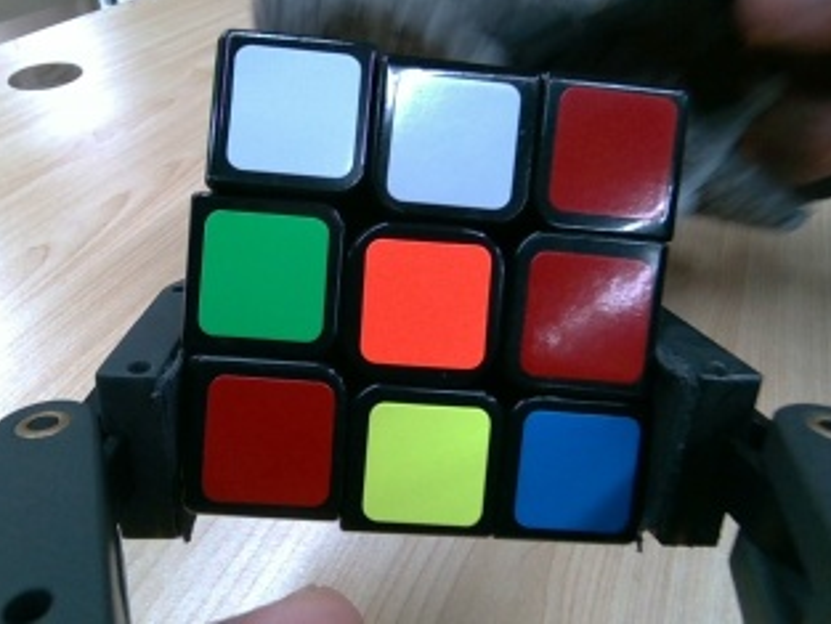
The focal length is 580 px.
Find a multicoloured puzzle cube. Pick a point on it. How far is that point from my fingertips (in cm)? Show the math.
Where the fingertips would meet: pixel (389, 338), depth: about 11.2 cm
Multicoloured puzzle cube: pixel (434, 224), depth: about 7.5 cm
Forward = object depth - fingertip depth = 7.5 - 11.2 = -3.7 cm
Right of the fingertips: about 0.2 cm
Down from the fingertips: about -1.7 cm
Total distance = sqrt(forward^2 + right^2 + down^2) = sqrt((-3.7)^2 + 0.2^2 + (-1.7)^2) = 4.1 cm
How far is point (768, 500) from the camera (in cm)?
6.5
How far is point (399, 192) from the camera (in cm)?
7.4
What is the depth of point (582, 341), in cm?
7.6
